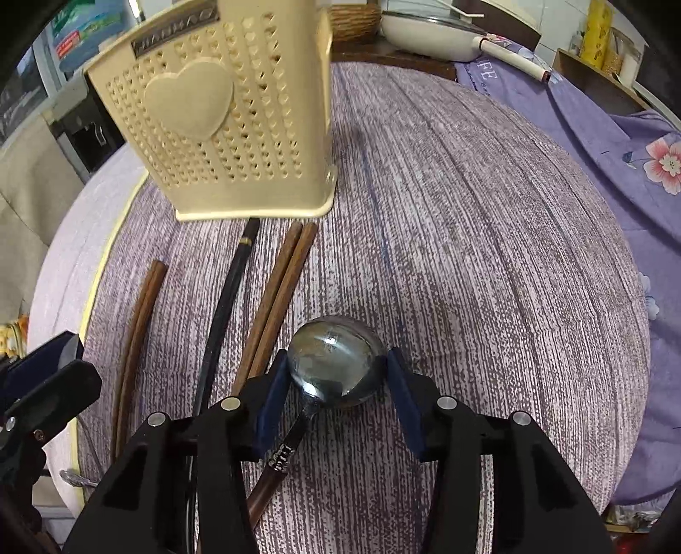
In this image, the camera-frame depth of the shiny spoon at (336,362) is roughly 11.2cm.
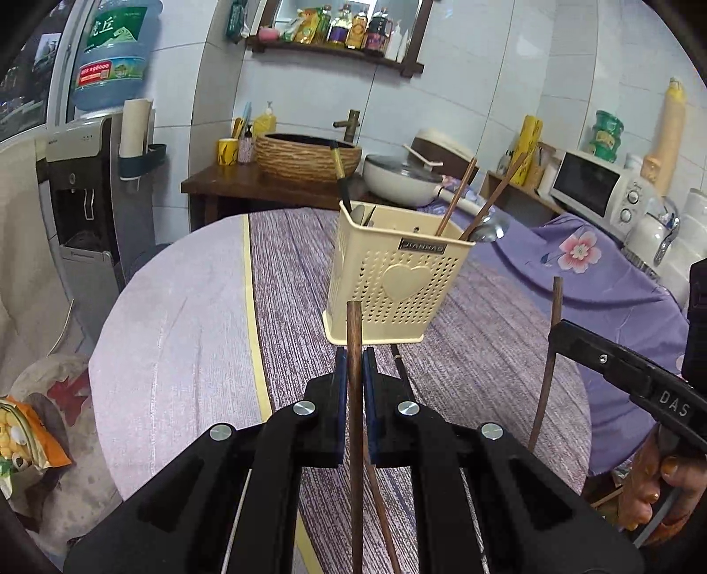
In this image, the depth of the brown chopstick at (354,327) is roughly 12.0cm.
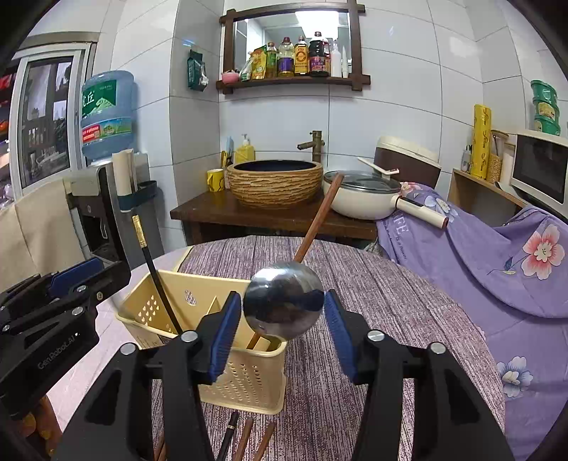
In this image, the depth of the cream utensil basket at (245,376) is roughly 14.0cm.
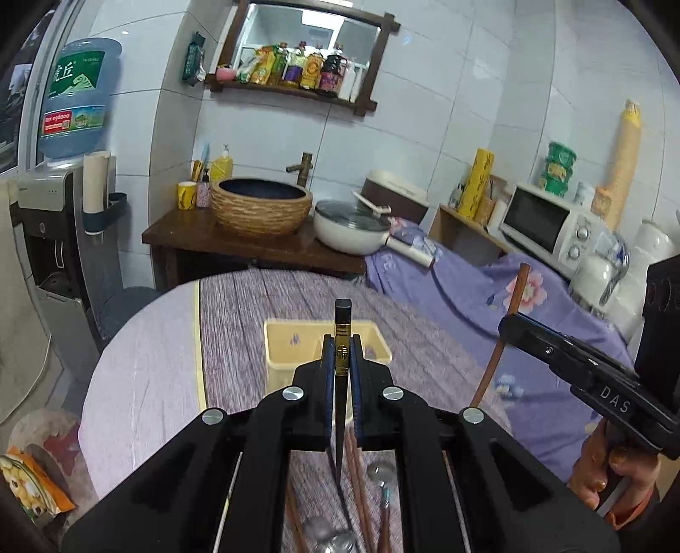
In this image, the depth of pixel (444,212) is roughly 132.2cm.
